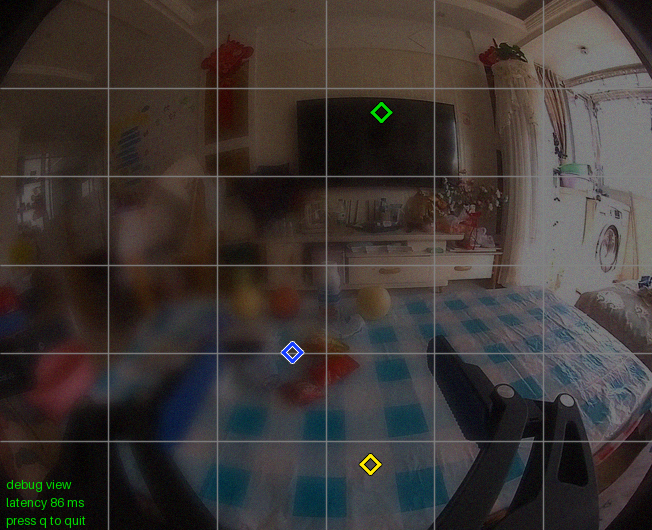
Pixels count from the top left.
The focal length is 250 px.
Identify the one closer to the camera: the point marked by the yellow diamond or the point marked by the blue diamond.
Looking at the point marked by the yellow diamond and the point marked by the blue diamond, what sits nearer the lens is the point marked by the yellow diamond.
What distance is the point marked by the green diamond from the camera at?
From where the picture was taken, the point marked by the green diamond is about 62.4 in away.
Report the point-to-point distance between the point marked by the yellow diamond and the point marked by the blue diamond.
From the point marked by the yellow diamond to the point marked by the blue diamond it is 10.7 in.
